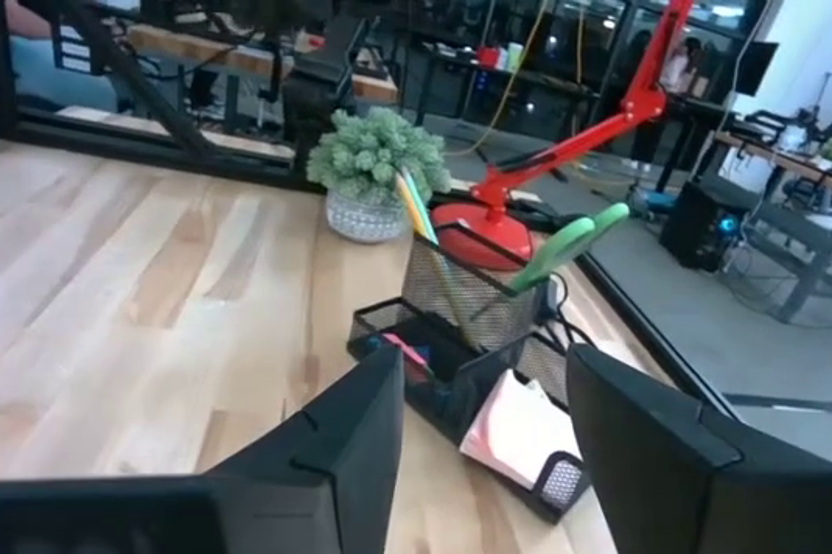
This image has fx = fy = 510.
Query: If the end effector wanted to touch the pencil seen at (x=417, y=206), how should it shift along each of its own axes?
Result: 3.5cm to the left, 3.2cm down, 29.3cm forward.
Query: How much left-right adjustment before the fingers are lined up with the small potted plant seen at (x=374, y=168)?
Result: 8.7cm to the left.
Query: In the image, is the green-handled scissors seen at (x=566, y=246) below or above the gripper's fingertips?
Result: Above.
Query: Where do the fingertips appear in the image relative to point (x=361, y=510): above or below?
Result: Above.
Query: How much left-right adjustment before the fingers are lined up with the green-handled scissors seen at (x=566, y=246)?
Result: 6.5cm to the right.
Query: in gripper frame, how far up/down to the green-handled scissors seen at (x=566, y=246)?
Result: 4.1cm down.
